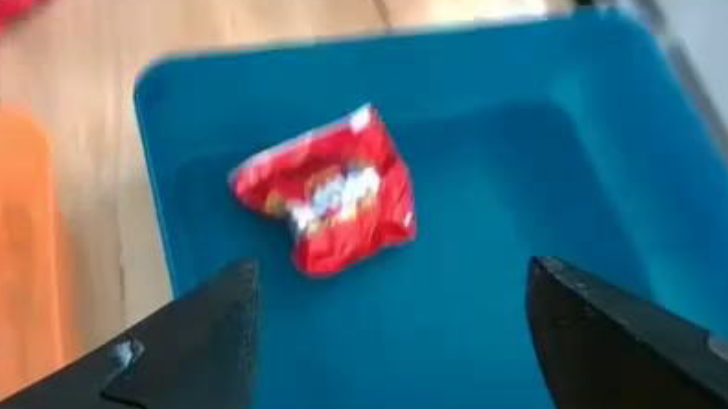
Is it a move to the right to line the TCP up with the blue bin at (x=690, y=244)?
Yes
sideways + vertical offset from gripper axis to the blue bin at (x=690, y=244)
Right by 6.2 inches, then down by 3.1 inches
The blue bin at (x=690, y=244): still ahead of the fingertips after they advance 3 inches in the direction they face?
Yes
